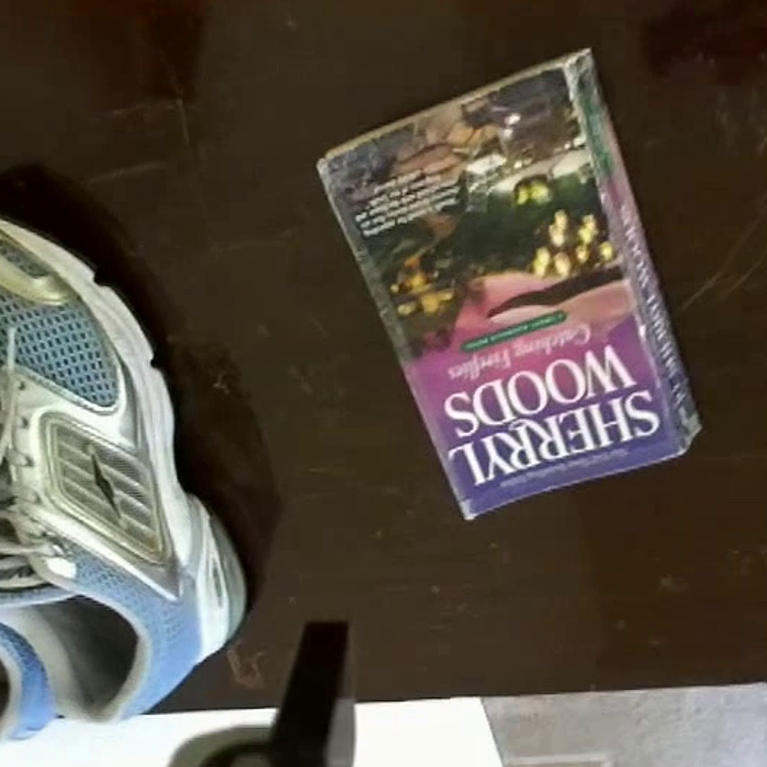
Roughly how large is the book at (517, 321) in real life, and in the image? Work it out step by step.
Actual size ≈ 17.1 cm
Edge pixels: (451, 101), (566, 485)
Size in the image = √((566 − 451)² + (485 − 101)²) = 401 px
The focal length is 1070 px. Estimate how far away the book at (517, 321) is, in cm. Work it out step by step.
Depth = focal length × actual size / size in the image = 1070 × 17.1 / 401 = 45.6 cm
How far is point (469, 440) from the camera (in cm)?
48.0
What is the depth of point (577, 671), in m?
0.583
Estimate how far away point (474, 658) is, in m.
0.596
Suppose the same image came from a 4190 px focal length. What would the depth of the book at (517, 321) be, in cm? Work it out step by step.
Depth = focal length × actual size / size in the image = 4190 × 17.1 / 401 = 178.7 cm
